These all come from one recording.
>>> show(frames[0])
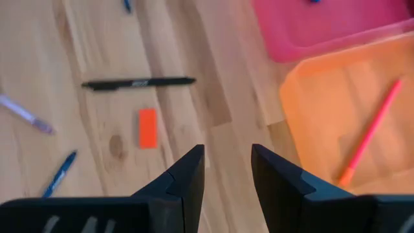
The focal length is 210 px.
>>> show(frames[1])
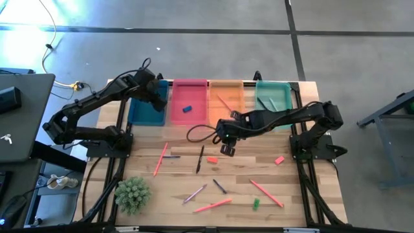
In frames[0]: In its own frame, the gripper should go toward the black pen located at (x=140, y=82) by 10.5 cm to the left and 0.1 cm up.
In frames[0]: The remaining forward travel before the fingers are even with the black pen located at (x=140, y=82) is 18.1 cm.
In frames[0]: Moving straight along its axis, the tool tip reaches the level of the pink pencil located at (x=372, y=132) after 17.3 cm.
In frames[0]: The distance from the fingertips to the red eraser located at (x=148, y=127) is 19.1 cm.
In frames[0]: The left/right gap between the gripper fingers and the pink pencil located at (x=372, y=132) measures 21.8 cm to the right.
